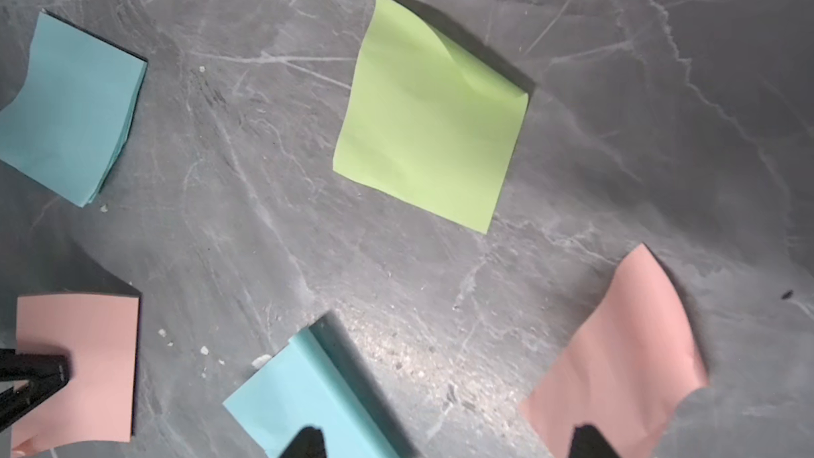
(1) Tell the distance of the fingers tips to the loose pink page at (621, 359).
Solution: 94 millimetres
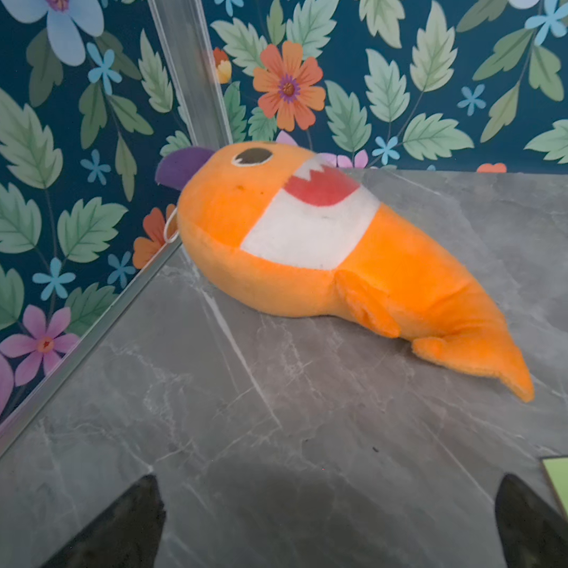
(2) Tell the distance of the fingers tips to the fish at (337, 258).
Solution: 123 millimetres
